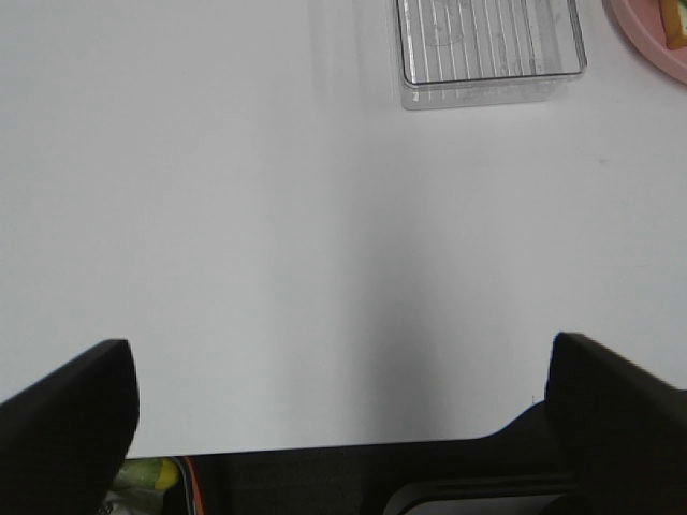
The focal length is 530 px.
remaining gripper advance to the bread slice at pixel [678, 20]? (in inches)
13.7
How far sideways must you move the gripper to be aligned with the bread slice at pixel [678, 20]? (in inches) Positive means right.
10.7
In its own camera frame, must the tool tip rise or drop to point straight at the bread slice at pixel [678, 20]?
up
